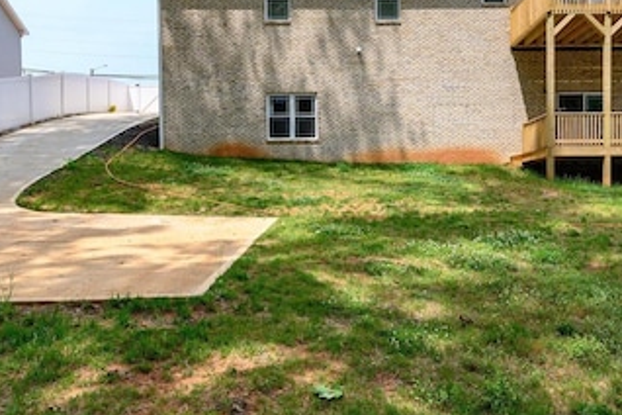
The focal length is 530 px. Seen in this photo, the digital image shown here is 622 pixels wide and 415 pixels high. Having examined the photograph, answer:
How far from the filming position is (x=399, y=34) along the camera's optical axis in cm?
1476

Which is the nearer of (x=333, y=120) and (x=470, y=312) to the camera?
(x=470, y=312)

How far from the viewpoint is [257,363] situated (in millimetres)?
3917

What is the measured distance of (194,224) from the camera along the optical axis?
27.3 feet

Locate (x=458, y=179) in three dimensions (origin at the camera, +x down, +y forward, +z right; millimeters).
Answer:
(-745, 12846, 3669)

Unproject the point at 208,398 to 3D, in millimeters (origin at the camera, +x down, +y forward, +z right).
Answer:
(1121, 3512, -602)

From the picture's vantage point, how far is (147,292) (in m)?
5.16

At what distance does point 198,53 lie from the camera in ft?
50.2

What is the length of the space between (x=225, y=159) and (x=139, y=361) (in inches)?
457

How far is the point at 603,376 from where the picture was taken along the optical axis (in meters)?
3.70

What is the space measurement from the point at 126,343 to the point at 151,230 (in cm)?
388

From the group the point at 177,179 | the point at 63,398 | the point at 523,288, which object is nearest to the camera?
the point at 63,398

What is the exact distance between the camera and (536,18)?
40.6ft

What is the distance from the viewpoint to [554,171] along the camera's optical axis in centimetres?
1367

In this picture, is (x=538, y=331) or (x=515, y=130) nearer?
(x=538, y=331)

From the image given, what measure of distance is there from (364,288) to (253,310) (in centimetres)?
116

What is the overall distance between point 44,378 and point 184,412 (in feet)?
3.36

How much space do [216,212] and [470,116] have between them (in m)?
8.82

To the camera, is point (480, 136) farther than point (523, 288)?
Yes

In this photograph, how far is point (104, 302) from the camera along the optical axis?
494 centimetres

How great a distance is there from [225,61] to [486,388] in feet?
44.1

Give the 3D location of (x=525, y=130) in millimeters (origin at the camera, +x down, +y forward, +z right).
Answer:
(-2216, 14408, 6096)

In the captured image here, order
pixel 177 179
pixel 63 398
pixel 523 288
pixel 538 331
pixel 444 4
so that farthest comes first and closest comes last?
pixel 444 4 > pixel 177 179 > pixel 523 288 > pixel 538 331 > pixel 63 398
